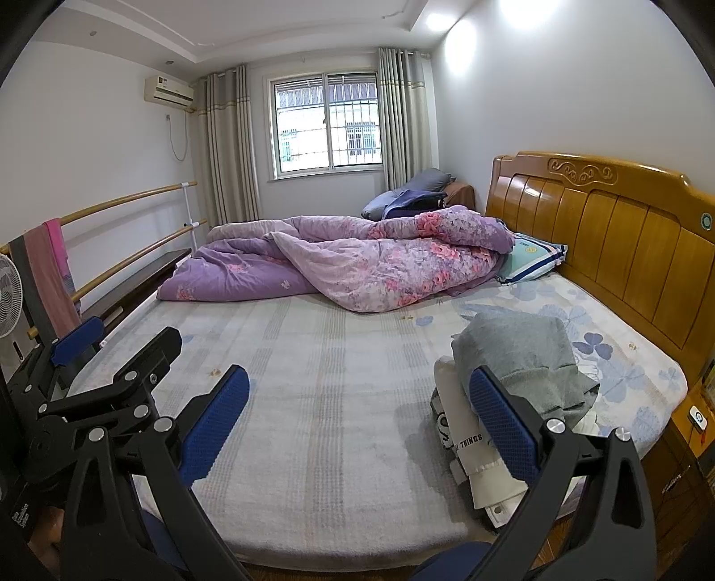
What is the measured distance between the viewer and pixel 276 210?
3384 millimetres

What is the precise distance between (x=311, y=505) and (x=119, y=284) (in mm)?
2340

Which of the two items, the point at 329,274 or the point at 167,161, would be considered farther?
the point at 167,161

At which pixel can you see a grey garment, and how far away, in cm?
(523, 353), 34.5 cm

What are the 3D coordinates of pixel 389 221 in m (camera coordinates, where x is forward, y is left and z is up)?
(1.270, -0.165, 0.325)

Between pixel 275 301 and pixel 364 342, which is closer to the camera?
pixel 364 342

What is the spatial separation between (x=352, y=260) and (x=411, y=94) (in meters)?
3.011

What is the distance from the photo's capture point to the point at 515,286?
3.432ft

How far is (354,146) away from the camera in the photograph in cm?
329.1

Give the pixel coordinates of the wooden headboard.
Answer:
(617, 237)

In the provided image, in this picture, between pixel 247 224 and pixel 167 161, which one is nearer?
pixel 247 224

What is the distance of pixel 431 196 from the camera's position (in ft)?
7.810

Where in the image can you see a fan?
(9, 295)

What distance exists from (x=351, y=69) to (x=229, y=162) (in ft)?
6.654

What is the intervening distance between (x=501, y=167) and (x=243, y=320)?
6.274 feet

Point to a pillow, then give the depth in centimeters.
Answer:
[532, 259], 109.5 centimeters

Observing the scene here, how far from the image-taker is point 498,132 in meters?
1.719

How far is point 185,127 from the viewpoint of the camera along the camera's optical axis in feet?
8.671

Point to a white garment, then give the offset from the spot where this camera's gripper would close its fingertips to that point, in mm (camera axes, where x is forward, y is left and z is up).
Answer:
(474,452), offset (212, -182, -211)

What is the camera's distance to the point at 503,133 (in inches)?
65.33

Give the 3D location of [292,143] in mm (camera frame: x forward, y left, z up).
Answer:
(3237, 837, 1957)

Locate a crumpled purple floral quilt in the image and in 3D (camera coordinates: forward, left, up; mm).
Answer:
(358, 255), at (1110, -13, 141)

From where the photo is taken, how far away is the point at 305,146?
327.3 cm
